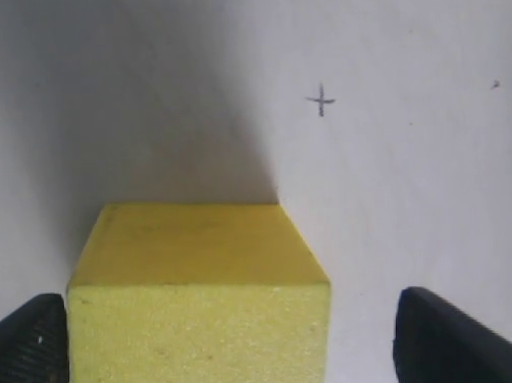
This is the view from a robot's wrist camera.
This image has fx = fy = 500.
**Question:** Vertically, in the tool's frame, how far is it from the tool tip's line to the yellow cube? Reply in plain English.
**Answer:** 4 millimetres down in the wrist view.

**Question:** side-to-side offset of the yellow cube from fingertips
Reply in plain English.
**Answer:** 8 millimetres left or so.

